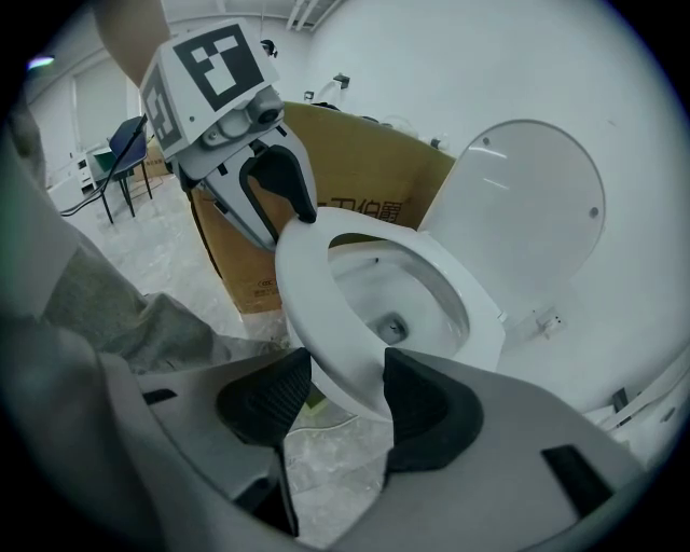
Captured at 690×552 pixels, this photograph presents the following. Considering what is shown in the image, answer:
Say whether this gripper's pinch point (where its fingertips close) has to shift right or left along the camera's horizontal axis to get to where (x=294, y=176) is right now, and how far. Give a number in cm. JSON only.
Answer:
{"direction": "left", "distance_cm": 5.0}

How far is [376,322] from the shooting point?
0.49m

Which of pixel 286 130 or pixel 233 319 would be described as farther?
pixel 233 319

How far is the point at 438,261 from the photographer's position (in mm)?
364

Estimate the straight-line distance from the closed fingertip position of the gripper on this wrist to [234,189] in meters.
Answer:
0.15

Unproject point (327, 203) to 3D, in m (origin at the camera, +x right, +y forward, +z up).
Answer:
(-0.049, 0.394, 0.177)

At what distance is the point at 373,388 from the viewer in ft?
0.32

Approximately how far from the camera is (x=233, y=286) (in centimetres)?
47.2

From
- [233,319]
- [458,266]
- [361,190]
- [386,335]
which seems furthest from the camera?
[233,319]

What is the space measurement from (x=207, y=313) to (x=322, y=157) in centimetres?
71.8

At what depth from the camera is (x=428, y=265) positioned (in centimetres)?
37.5

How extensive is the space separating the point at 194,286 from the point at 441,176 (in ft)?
3.62

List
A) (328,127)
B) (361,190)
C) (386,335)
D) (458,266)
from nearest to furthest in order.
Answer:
(328,127), (458,266), (361,190), (386,335)

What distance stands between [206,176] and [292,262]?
0.336 feet

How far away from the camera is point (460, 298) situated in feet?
1.01

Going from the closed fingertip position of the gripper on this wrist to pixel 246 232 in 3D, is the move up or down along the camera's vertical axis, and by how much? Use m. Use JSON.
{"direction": "up", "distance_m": 0.091}

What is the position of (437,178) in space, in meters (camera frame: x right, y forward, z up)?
(0.301, 0.457, 0.314)

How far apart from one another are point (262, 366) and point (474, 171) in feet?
1.63

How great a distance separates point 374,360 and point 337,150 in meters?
0.39

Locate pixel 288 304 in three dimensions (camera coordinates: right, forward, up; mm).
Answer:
(-42, 114, -23)

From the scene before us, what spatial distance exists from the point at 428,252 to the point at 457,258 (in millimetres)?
80

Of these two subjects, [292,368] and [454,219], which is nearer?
[292,368]

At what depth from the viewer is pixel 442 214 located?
0.38 m

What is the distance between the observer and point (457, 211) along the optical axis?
0.35 m

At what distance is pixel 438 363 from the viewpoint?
0.215 ft

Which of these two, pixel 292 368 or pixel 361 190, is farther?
pixel 361 190

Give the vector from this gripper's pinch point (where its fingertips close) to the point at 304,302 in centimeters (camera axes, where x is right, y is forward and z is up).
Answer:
(-2.4, 1.0, 3.1)
